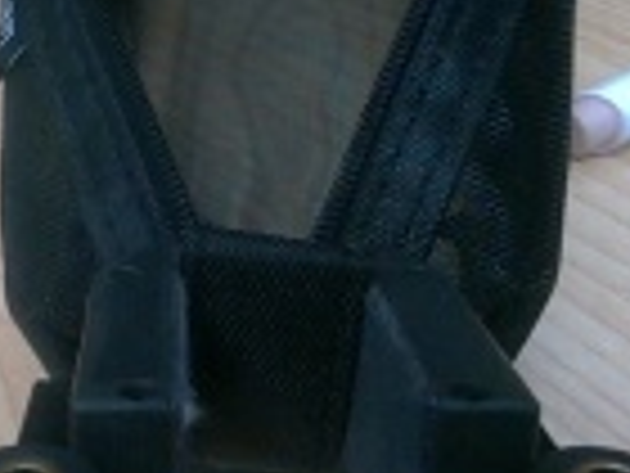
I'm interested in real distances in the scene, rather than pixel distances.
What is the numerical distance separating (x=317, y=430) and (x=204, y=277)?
0.02 metres

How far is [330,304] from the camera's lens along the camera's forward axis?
0.317 ft

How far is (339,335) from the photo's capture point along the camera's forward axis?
9.7cm

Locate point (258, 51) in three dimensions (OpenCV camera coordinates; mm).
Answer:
(-13, -41, 219)

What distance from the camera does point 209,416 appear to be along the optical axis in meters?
0.10

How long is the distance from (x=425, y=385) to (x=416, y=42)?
52mm

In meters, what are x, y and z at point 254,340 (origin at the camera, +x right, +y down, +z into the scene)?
(-0.006, 0.010, 0.097)

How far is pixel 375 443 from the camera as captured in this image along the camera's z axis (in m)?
0.09

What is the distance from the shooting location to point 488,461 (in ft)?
0.25

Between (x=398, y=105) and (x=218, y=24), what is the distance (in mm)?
121

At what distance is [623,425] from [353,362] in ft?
0.29

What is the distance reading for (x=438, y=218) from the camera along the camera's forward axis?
104 mm

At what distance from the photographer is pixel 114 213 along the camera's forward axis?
0.10 meters

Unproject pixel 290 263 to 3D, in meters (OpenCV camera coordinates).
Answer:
(-0.003, 0.003, 0.096)

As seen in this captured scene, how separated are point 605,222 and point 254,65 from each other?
0.08m

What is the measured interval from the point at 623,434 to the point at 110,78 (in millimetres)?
106

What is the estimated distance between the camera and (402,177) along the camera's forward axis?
10.6 centimetres

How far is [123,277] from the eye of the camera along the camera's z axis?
0.303 feet
